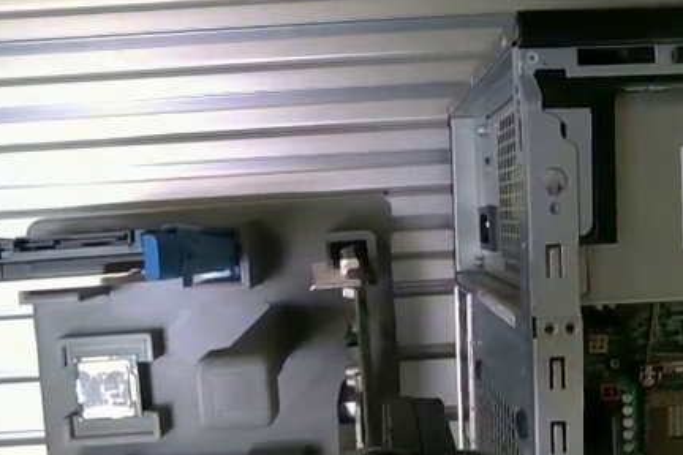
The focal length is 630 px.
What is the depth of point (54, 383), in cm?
37.2
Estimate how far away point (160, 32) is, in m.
0.372
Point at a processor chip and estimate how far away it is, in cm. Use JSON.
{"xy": [106, 378], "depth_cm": 36.2}
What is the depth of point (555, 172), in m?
0.208
